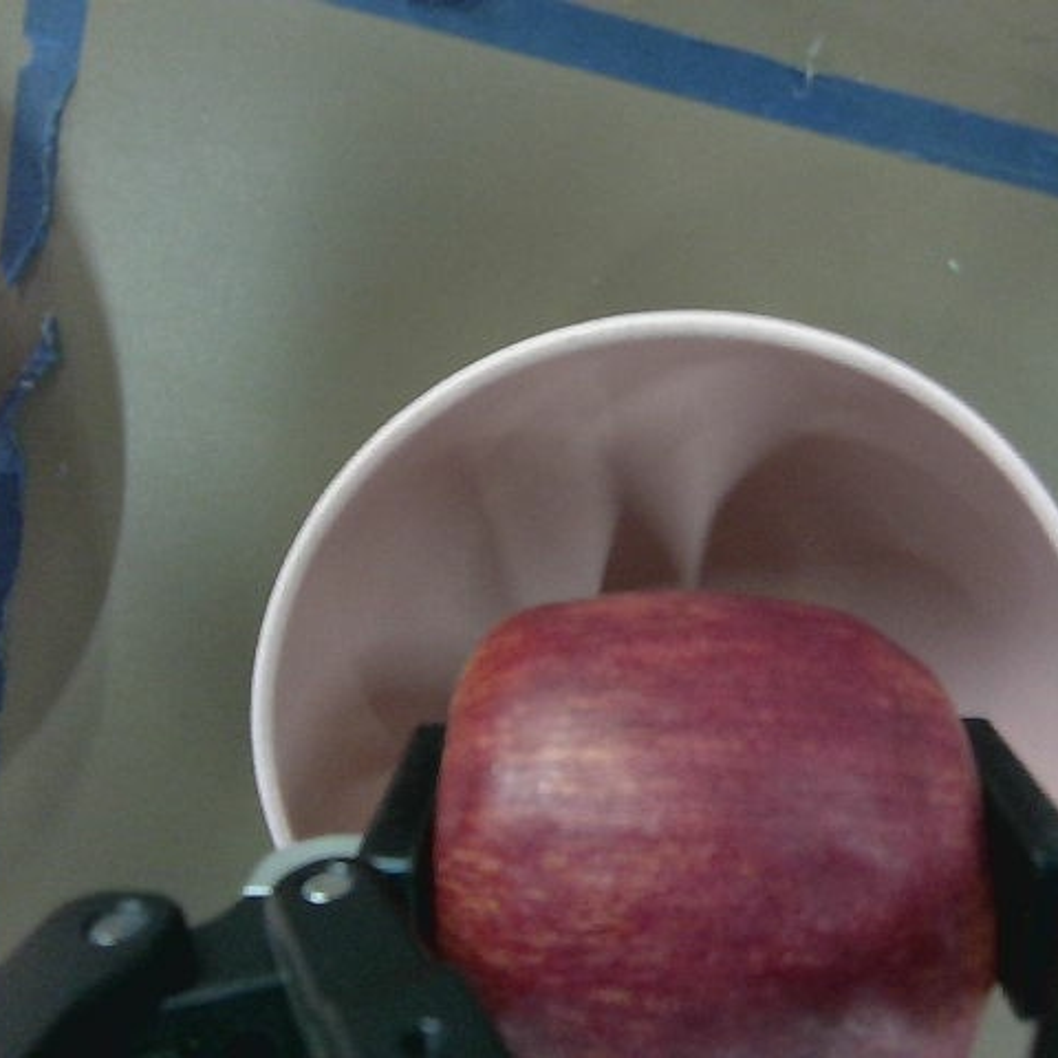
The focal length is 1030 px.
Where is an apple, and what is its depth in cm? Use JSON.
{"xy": [708, 761], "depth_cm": 12.0}
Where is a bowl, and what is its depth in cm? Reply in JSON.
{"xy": [563, 474], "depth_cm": 19.0}
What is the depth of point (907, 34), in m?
0.172
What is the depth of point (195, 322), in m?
0.184
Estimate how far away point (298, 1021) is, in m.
0.080
